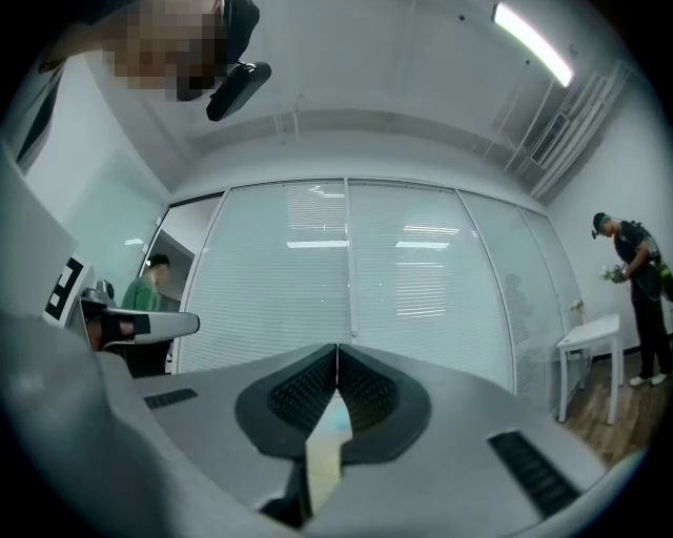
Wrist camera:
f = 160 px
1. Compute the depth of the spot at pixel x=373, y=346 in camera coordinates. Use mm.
742 mm
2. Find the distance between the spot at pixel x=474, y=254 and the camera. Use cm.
97.9 cm
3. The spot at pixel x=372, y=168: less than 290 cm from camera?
Yep
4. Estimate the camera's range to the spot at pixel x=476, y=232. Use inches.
42.4 in
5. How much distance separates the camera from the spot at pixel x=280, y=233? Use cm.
106.2 cm
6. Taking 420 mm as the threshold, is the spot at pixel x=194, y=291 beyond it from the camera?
Yep
